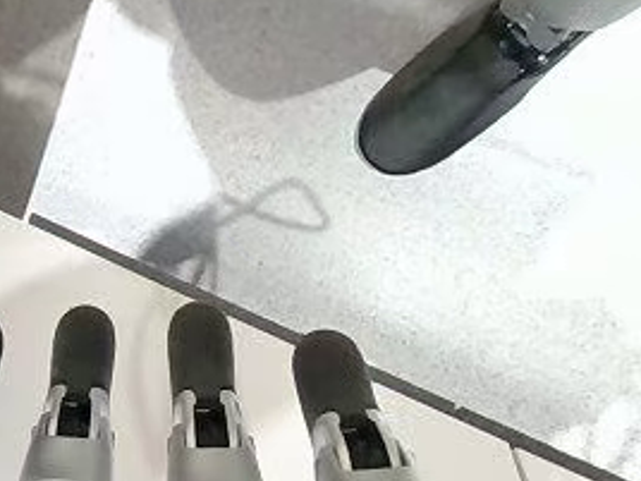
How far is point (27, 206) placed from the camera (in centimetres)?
61.4

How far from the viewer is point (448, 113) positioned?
0.532 metres

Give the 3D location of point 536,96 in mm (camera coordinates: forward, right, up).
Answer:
(550, 126, 87)

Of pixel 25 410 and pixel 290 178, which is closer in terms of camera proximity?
pixel 25 410

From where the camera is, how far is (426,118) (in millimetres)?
538

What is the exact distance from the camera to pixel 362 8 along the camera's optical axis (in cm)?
55.0

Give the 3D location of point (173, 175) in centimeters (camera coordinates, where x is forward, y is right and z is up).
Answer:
(58.6, -11.1, 5.2)

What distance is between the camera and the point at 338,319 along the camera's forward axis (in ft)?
1.959

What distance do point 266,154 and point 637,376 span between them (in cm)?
28.1

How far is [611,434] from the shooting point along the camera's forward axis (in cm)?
58.5

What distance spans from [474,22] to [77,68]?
27.7 centimetres

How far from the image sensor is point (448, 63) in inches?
20.71

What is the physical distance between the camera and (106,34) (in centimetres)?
57.2

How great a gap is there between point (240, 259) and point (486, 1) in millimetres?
228

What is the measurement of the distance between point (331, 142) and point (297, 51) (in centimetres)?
6.8

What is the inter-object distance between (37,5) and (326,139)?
0.803 feet

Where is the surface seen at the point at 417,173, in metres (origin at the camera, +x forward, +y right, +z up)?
(0.565, 0.061, 0.044)

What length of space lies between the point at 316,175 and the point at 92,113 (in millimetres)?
182

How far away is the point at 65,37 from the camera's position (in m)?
0.572
